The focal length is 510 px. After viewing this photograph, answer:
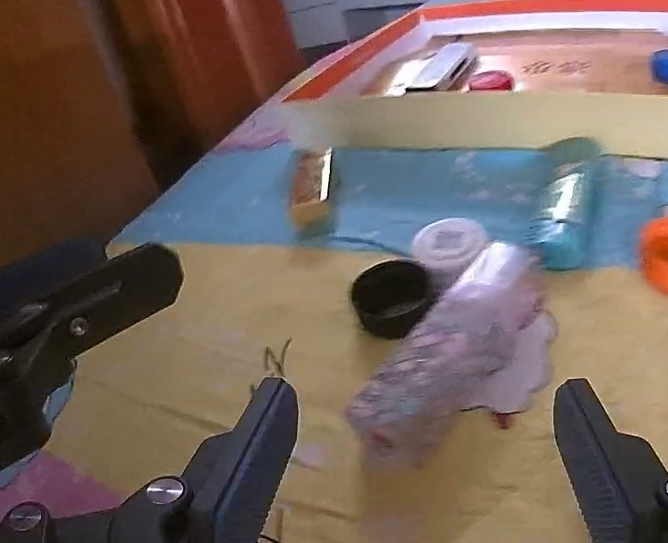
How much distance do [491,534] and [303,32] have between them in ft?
7.426

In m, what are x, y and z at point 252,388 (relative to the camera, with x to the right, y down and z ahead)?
(-0.029, 0.040, 0.175)

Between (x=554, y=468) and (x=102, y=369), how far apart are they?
18.5cm

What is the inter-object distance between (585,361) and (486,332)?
3.2 centimetres

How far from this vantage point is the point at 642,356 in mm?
131

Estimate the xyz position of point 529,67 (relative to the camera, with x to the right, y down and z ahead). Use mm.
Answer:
(131, -142, 317)

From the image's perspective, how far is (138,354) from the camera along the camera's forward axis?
21.0 cm

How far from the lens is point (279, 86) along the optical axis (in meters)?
0.460

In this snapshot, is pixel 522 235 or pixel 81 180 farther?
pixel 81 180

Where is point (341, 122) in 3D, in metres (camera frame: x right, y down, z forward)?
(0.003, -0.086, 0.291)

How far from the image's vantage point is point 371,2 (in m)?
1.823

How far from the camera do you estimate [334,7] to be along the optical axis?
1.916 metres

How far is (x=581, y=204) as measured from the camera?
0.183 meters

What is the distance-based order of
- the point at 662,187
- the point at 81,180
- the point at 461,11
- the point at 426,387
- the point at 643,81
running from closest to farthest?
the point at 426,387 < the point at 662,187 < the point at 643,81 < the point at 81,180 < the point at 461,11

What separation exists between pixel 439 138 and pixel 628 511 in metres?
0.228

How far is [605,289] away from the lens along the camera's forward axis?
6.16 inches

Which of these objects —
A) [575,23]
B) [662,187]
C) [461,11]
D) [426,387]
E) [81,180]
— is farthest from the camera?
[461,11]

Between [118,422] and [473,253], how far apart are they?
0.489ft

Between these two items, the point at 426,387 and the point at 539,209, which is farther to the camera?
the point at 539,209

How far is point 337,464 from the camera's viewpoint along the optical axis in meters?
0.141

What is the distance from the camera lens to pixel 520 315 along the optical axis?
0.156 m

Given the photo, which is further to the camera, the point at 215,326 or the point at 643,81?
the point at 643,81

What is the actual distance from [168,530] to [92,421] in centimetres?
13.7
